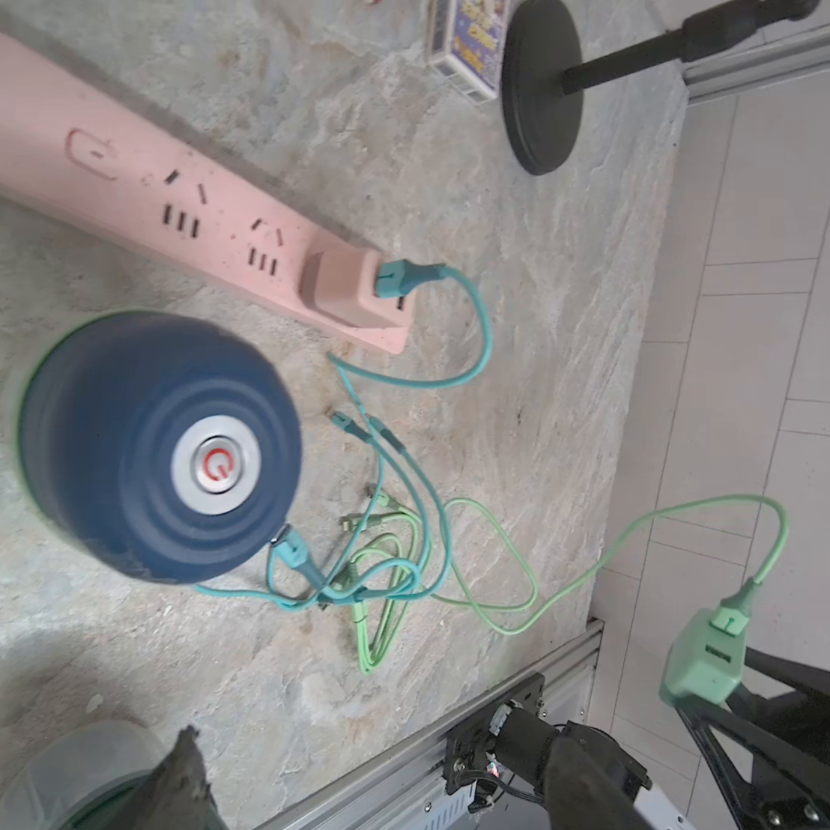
Operator: The blue grinder — how far ahead of the fingertips along the approach axis?
(A) 6.7 cm
(B) 10.3 cm
Robot: (A) 6.7 cm
Operator: My fingers vs the blue grinder: how far apart, left to right?
(A) left: 6.2 cm
(B) right: 6.2 cm
Robot: (A) left: 6.2 cm
Operator: Does the pink power strip appear on the left or right relative to the tool tip?
(A) left
(B) right
Robot: (A) left
Operator: Along the direction of approach, how far does the pink power strip lie ahead of the tips?
(A) 9.5 cm
(B) 3.4 cm
(C) 15.9 cm
(D) 5.6 cm
Robot: (C) 15.9 cm
